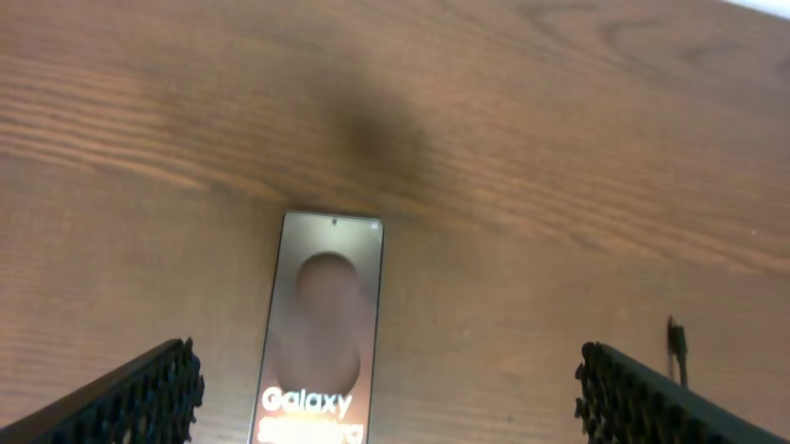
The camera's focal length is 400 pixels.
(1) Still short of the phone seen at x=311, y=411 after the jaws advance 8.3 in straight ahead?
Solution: No
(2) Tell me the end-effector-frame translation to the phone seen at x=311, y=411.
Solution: Shift 5.7 cm to the left, 15.9 cm down and 11.3 cm forward.
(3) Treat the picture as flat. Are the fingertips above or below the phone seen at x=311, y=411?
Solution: In the picture, the fingertips are above the phone seen at x=311, y=411.
